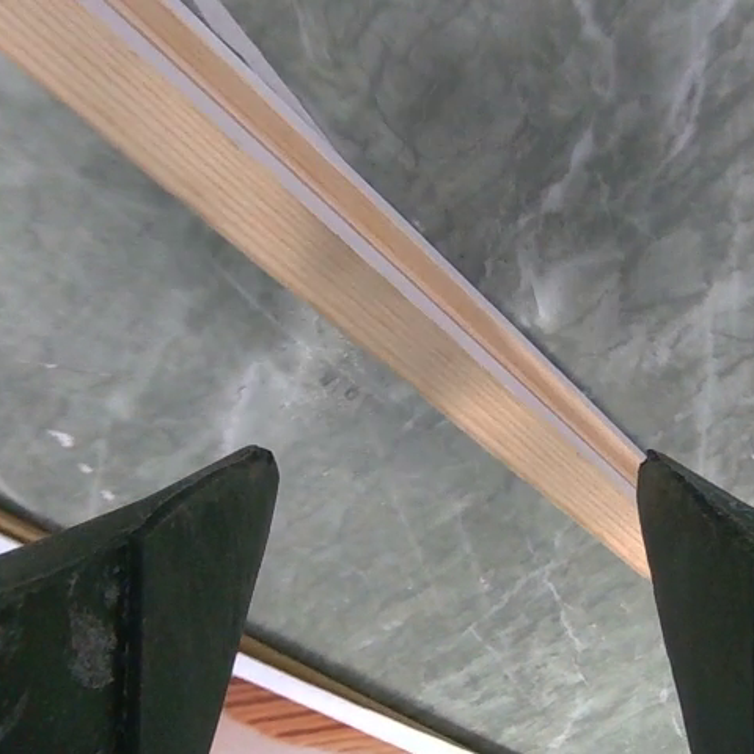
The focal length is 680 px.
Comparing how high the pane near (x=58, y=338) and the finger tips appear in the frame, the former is higher.
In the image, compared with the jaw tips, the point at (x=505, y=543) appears lower.
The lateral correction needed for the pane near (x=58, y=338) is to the left.
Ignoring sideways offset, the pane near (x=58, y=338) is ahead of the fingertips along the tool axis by 2.1 centimeters.
